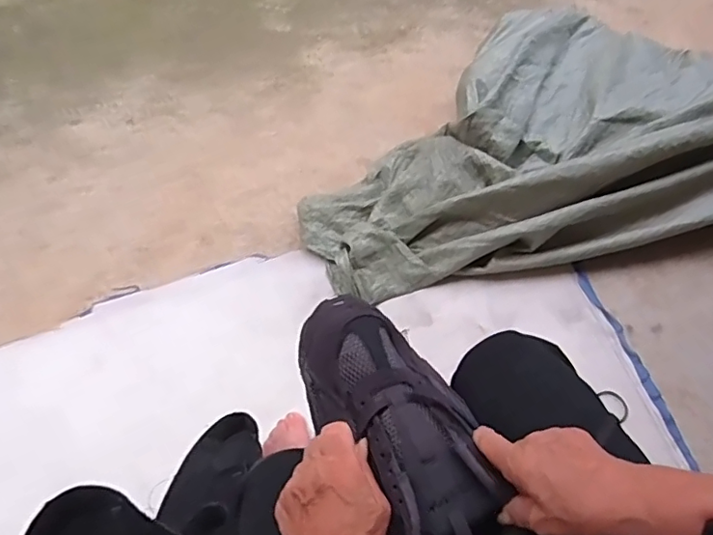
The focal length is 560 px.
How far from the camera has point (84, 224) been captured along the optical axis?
1.187 metres

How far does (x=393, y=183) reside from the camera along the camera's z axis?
106.1cm

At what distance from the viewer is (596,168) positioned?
899 millimetres

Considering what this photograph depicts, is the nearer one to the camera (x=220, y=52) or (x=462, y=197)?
(x=462, y=197)

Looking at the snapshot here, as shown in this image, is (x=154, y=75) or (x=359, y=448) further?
(x=154, y=75)

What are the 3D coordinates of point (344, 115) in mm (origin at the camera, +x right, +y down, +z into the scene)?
(-15, -341, 1301)

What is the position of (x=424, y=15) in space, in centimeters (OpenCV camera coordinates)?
(18.8, -65.5, 148.6)

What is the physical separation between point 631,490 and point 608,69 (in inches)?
39.29

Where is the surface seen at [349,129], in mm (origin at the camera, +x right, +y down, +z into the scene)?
(-4, -305, 1285)

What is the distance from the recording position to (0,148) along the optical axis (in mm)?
1328

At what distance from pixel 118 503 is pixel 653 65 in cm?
113.7

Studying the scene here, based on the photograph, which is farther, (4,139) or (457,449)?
(4,139)

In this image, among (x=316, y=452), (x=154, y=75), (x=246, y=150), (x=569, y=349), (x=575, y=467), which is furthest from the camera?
(x=154, y=75)

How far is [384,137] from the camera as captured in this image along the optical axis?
1263 mm

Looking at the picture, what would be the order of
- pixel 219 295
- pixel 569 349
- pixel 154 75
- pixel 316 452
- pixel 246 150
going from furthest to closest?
pixel 154 75, pixel 246 150, pixel 219 295, pixel 569 349, pixel 316 452

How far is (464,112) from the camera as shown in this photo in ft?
3.382

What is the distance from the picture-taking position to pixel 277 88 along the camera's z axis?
1400 mm

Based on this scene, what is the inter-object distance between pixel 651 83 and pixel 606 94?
3.43 inches

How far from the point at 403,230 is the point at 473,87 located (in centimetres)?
29.7

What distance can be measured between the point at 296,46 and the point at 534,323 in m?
0.908

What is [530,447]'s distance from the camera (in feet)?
1.184

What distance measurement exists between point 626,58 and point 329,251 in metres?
0.718

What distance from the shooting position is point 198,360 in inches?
39.41
